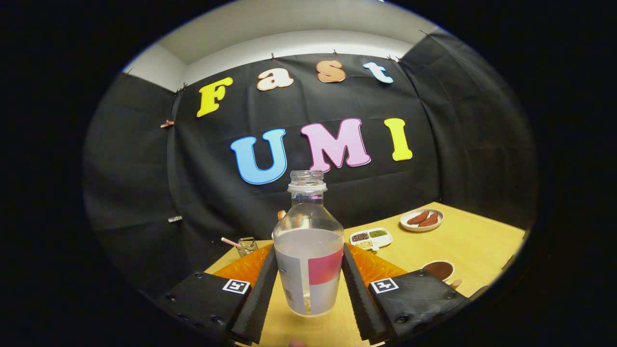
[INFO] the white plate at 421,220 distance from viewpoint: 550 millimeters.
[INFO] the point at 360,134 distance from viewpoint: 823 millimeters.
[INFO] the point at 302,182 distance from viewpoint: 121 millimeters.
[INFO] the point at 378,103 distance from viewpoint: 850 millimeters.
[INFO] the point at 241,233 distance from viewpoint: 742 millimeters.
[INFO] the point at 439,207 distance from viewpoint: 640 millimeters.
